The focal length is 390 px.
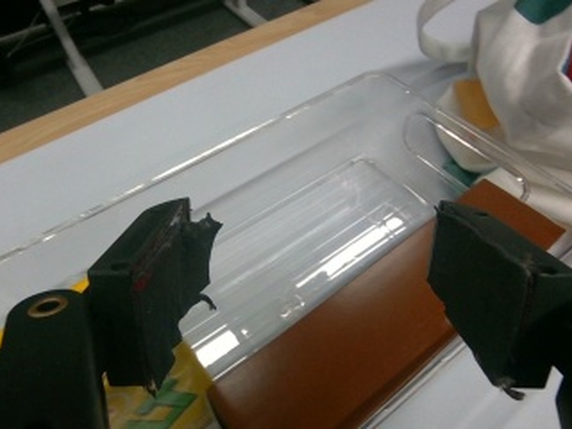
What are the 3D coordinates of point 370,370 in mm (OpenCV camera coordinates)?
(35, 64, 160)

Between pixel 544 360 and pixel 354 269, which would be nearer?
pixel 544 360

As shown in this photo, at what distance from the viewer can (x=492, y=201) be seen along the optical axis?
0.21 m

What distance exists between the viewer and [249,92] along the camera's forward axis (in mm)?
381

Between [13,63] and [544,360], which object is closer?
[544,360]

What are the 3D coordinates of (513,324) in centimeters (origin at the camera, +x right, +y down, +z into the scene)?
(4.2, 2.0, 7.2)

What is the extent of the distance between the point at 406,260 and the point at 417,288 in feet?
0.05

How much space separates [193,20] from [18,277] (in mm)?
1844

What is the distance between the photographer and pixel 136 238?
7.8 centimetres

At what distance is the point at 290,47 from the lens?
427 millimetres

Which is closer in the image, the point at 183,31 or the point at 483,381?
the point at 483,381

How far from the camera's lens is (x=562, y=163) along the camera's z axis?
24.6 cm

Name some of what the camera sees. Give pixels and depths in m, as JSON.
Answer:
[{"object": "yellow pack", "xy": [174, 404], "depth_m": 0.151}, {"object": "brown box", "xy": [345, 349], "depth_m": 0.166}]

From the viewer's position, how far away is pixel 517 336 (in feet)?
0.23

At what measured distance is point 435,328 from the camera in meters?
0.17

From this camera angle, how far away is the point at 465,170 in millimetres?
283

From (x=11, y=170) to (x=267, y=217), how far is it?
232mm

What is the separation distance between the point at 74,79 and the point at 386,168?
63.42 inches
